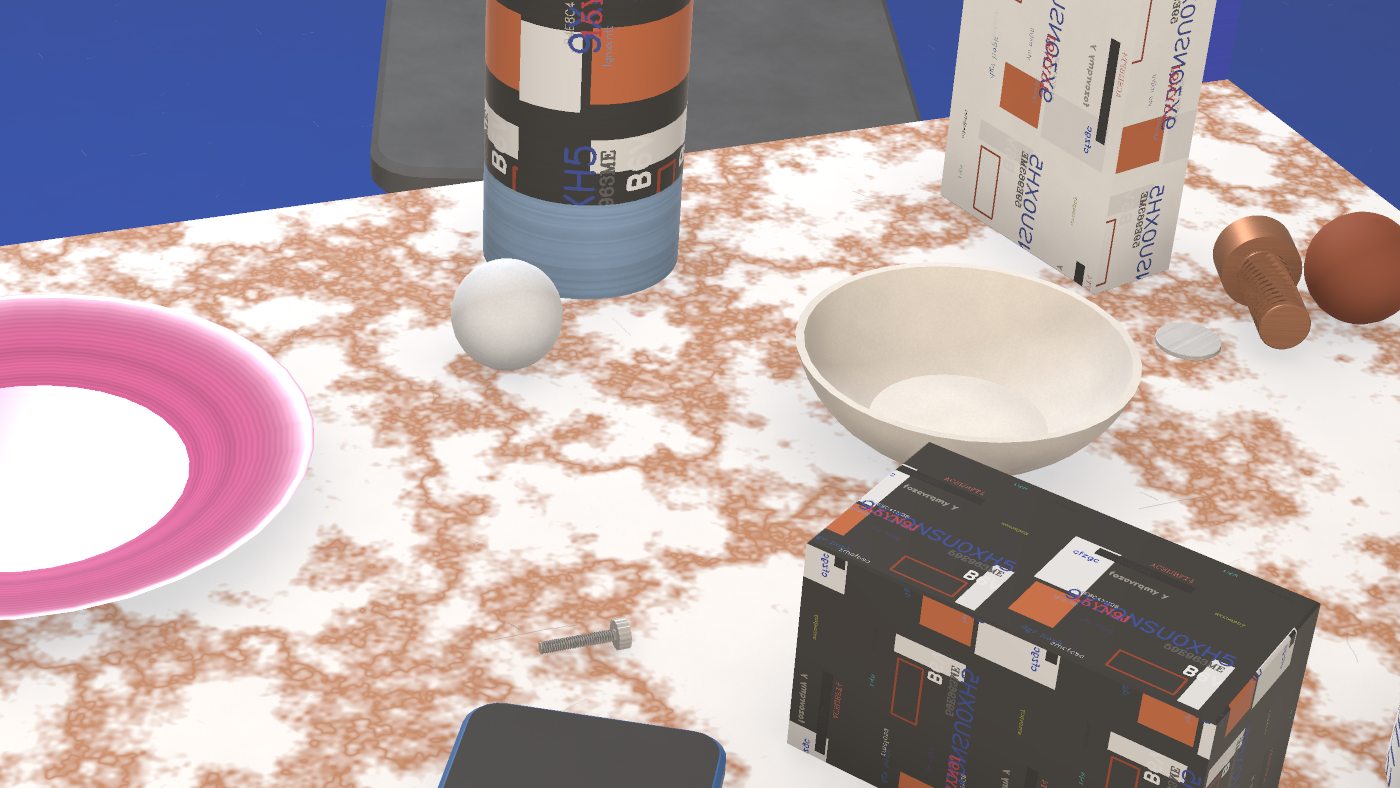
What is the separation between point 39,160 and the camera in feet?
9.454

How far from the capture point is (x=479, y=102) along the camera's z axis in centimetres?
202.7

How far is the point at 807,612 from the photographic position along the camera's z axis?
0.717 m

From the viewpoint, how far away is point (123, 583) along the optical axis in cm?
76.8

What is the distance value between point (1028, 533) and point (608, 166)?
27.7cm

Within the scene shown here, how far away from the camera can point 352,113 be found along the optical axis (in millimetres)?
3028

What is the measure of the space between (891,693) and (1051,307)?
246 millimetres

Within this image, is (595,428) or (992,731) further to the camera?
(595,428)

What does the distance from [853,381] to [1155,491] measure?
113 millimetres

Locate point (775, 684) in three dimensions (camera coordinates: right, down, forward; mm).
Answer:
(23, 88, 769)

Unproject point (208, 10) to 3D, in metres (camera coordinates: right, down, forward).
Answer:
(-0.630, -0.491, 3.255)

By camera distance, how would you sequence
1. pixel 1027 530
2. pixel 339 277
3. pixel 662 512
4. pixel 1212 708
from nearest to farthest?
pixel 1212 708
pixel 1027 530
pixel 662 512
pixel 339 277

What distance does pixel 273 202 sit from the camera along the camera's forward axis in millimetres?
2829

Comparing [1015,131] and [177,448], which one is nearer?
[177,448]

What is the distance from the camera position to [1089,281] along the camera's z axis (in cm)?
98.3

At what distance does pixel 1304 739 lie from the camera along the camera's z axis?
2.496 feet

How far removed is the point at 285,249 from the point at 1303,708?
0.427m
